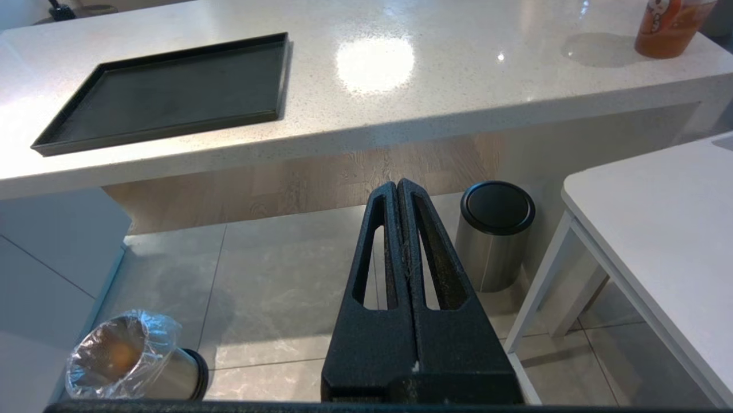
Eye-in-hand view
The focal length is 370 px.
Where in the image do you see a white table, and how far from the camera (in metres)?
column 658, row 229, 0.434m

how far away is point column 109, row 153 from the camera in this shot
Approximately 0.507m.

I'd like the distance from the camera to the tray near column 74, row 134.
Somewhere near 0.543m.

Locate a steel cylinder and estimate the distance from the camera (metres).
column 495, row 235, 0.979m

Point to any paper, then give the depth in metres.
I can't tell, because I don't see any paper.

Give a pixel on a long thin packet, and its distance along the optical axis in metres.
I'd need a view that shows the long thin packet, and this one doesn't.

